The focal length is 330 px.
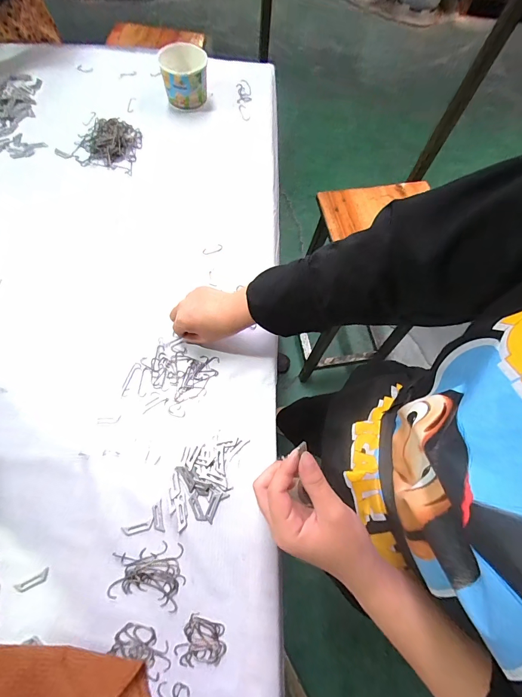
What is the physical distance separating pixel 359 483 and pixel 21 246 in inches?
23.49

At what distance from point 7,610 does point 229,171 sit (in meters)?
0.73

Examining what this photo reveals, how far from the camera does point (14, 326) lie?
479 mm

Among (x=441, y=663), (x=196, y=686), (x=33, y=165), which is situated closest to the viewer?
(x=441, y=663)

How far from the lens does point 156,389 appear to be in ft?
1.49

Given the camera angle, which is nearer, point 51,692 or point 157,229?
point 51,692

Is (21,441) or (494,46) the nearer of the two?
(21,441)

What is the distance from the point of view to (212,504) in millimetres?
405

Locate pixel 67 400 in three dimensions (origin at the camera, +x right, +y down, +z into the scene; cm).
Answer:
(-25.7, 6.9, 44.5)

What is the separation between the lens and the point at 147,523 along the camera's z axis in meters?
0.40

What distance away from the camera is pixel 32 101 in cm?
66.8

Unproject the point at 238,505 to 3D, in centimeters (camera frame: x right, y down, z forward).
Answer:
(-2.8, 19.0, 40.6)

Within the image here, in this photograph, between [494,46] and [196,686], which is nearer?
[196,686]

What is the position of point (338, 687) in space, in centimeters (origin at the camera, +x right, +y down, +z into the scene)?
(22.2, 96.6, 95.4)

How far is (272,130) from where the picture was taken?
687mm

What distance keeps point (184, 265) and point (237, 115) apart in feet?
1.15

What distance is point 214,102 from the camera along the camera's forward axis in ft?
2.26

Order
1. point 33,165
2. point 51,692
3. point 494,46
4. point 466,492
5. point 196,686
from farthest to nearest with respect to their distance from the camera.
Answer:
1. point 494,46
2. point 33,165
3. point 196,686
4. point 51,692
5. point 466,492

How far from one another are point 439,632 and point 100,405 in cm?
41.6

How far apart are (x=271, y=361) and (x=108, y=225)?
0.39m

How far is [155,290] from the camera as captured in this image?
0.56 meters

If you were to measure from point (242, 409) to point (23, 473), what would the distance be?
0.914 ft

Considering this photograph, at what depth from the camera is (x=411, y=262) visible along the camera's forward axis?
296mm
